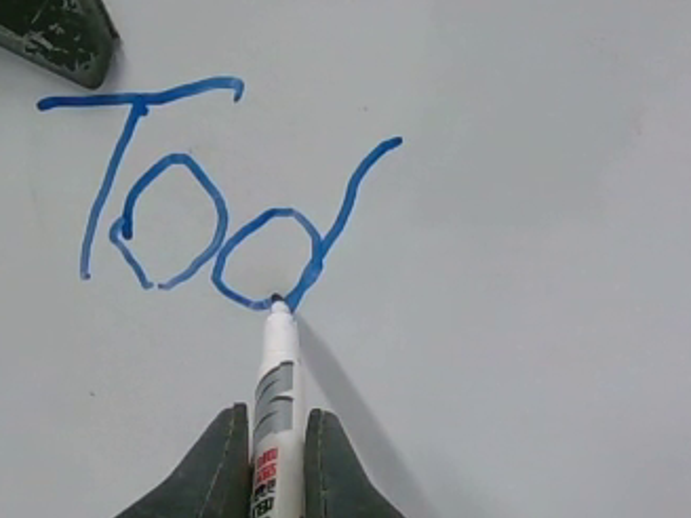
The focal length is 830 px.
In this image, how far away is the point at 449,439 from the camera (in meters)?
0.208

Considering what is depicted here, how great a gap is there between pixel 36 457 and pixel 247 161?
4.89 inches

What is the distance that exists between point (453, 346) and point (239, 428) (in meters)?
0.075

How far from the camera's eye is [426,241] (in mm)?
187

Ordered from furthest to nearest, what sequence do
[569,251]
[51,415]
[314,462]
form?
[51,415] > [569,251] > [314,462]

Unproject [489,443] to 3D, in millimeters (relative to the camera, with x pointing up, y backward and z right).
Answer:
(-46, -206, 36)

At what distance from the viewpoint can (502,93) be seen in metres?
0.169

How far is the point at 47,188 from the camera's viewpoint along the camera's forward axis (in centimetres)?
20.5

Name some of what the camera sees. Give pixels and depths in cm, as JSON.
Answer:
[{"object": "whiteboard", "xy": [630, 144], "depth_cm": 16.7}]

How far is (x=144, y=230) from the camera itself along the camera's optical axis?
204 mm

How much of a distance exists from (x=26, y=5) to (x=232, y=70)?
4.6 cm

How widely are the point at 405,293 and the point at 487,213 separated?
2.8cm

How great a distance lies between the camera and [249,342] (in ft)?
0.692

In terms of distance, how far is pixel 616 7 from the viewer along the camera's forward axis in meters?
0.158

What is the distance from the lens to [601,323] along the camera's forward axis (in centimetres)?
18.5

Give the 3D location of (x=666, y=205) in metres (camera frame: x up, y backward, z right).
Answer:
(0.011, -0.171, 0.064)

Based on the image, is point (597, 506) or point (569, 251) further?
point (597, 506)

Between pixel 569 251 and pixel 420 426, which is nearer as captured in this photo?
pixel 569 251
